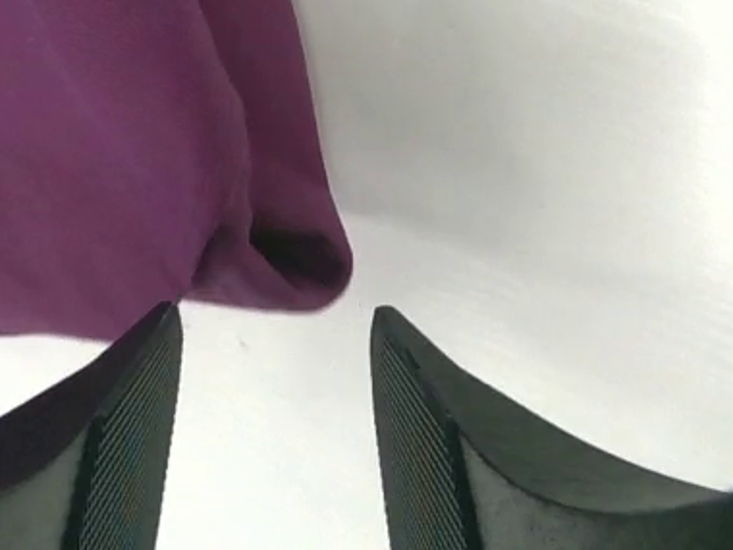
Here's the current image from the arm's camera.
Need depth of the surface at [184, 209] from the camera. 13.3 cm
How far into the scene is the surface at [645, 172], counting from the camera? 18.3 cm
How far away from the viewer does the surface at [570, 165] sit? 18.8 cm
